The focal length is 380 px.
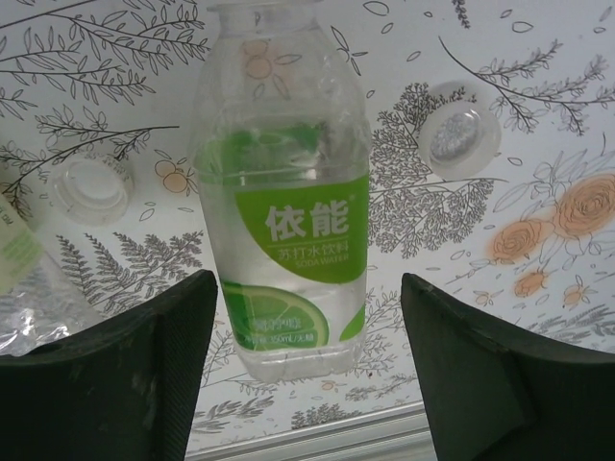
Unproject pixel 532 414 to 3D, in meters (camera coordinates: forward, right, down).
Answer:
(0.064, 0.039, 0.031)

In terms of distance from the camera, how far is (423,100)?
15.8cm

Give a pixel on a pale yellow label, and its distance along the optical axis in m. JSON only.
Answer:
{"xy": [17, 279], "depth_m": 0.139}

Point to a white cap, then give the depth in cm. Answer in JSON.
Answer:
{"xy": [91, 188], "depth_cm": 15.3}

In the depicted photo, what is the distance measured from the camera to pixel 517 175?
184mm

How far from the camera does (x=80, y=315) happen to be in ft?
0.660

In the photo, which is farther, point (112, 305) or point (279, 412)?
point (279, 412)

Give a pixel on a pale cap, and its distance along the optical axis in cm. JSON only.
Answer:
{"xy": [460, 143], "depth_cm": 17.1}

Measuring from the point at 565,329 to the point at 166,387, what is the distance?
26.7 centimetres

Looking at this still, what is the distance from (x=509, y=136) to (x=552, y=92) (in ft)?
0.078

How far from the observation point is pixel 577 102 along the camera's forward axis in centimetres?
16.7

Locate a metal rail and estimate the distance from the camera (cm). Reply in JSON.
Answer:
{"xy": [317, 437], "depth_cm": 30.1}

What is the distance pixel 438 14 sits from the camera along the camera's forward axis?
0.141m

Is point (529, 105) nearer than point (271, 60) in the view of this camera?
No

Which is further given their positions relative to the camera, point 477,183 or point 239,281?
point 477,183

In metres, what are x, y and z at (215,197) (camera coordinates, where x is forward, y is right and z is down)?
(0.117, -0.027, -0.011)

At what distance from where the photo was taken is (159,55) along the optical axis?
138mm

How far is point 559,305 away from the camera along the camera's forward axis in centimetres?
24.3

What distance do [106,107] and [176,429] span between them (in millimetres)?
120

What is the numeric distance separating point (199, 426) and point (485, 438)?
0.242 m

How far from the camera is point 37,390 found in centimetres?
6.0

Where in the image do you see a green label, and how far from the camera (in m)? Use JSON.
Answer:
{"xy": [285, 206], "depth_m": 0.114}
